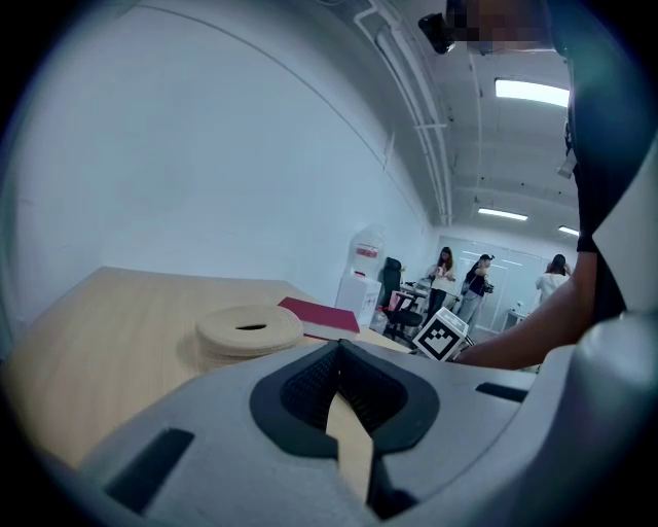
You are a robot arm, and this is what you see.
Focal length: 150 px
- Does the surface at (374, 230) or the surface at (381, 270) sit farther from the camera?
- the surface at (381, 270)
- Need depth of the surface at (273, 145) from the camera.
- about 75 cm
- What's the depth to the surface at (320, 297)?
- about 135 cm
- Guess how far the surface at (235, 261) is from the lens.
- about 78 cm
- Which is farther away in this picture, the surface at (411, 321) or the surface at (189, 227)?
- the surface at (411, 321)
